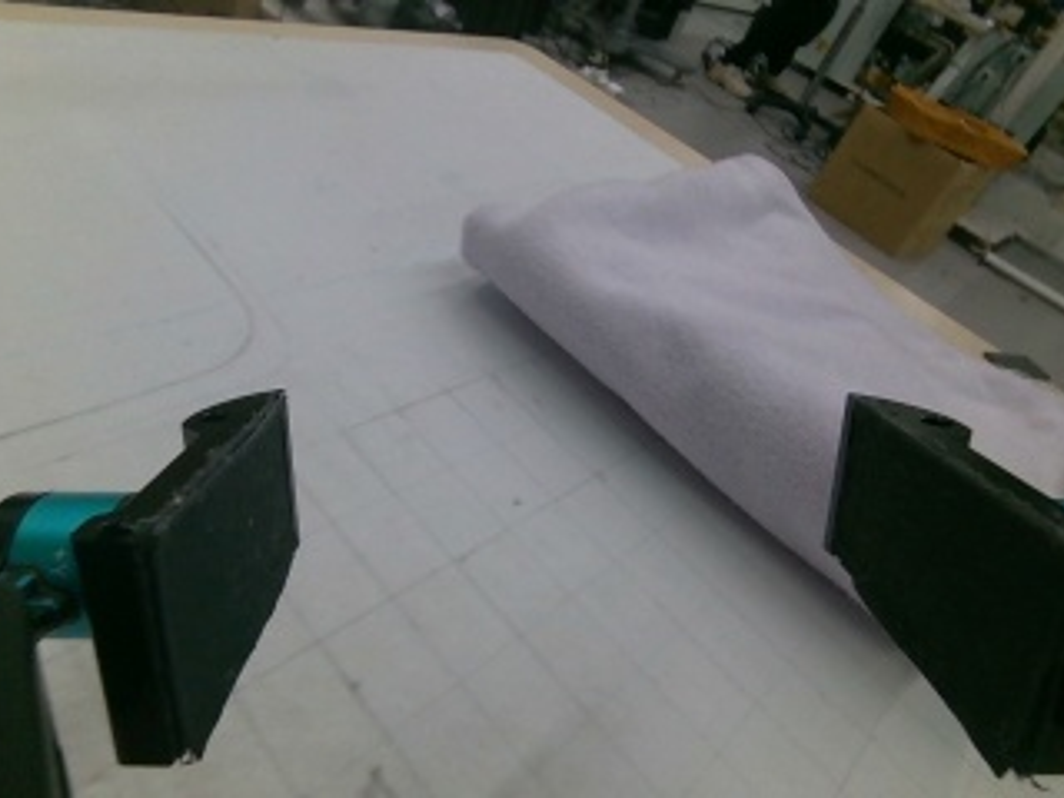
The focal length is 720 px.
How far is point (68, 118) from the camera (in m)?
0.264
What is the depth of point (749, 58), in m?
3.464
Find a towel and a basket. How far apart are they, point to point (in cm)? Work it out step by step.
Towel: pixel (679, 274), depth ≈ 25.0 cm
Basket: pixel (945, 124), depth ≈ 227.8 cm
Gap across the image ≈ 161.6 cm
Depth gap = 227.8 - 25.0 = 202.8 cm
Straight-line distance = √(gap across the image² + depth gap²) = √(161.6² + 202.8²) = 259.3 cm
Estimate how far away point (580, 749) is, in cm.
14.9
